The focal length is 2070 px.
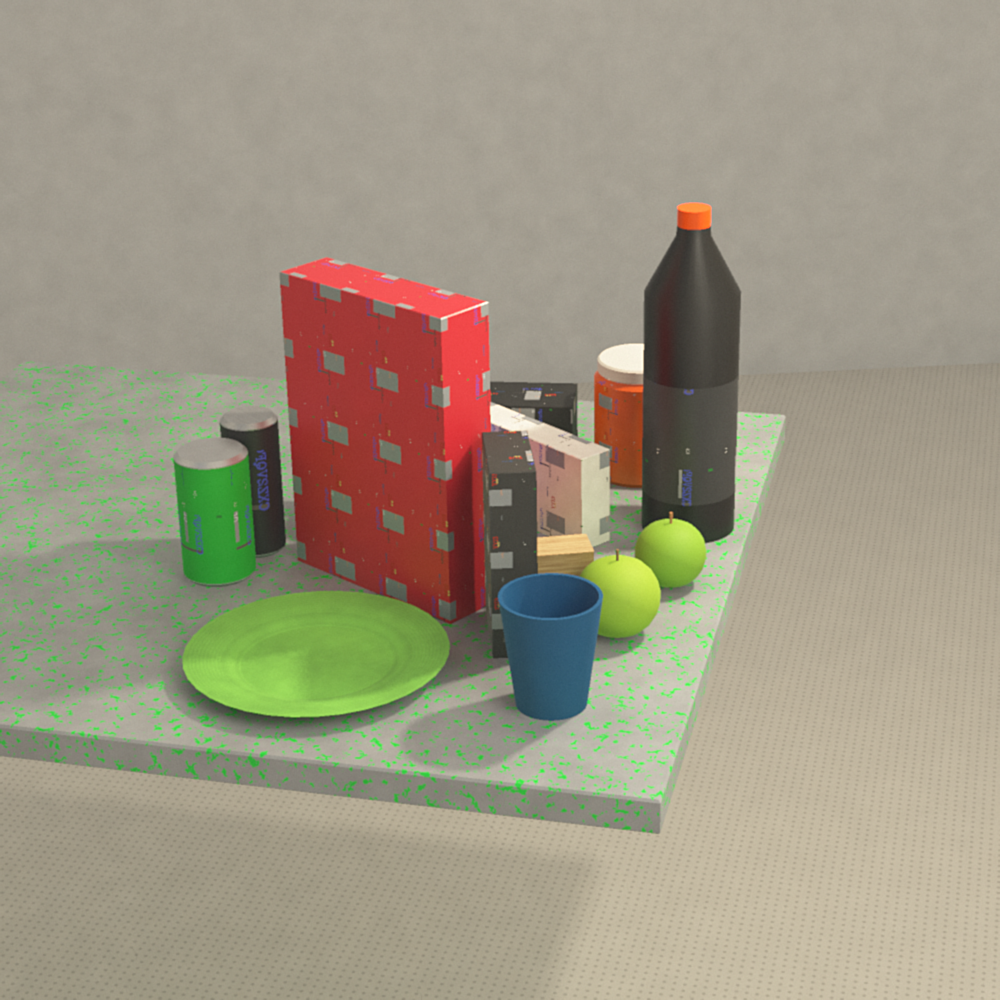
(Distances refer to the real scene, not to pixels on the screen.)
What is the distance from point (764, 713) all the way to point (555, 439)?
1307mm

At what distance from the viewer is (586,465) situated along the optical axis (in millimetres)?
1889

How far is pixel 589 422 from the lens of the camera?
2216 mm

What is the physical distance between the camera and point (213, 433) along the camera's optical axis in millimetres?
2207

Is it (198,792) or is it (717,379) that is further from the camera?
(198,792)

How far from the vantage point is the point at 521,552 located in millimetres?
1695

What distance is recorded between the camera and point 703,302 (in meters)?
1.84

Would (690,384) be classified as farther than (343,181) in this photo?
No

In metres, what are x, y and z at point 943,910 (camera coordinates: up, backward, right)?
(-0.527, -2.659, 0.570)

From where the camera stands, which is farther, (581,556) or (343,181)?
(343,181)

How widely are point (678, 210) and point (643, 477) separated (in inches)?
10.16

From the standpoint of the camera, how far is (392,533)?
5.925ft

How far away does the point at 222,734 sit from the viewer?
1626 millimetres

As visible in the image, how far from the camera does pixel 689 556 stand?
1.82 m

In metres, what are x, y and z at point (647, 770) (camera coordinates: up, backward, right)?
(-0.205, -1.566, 0.112)

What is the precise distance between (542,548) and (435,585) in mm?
98

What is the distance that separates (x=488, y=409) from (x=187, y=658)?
326 millimetres
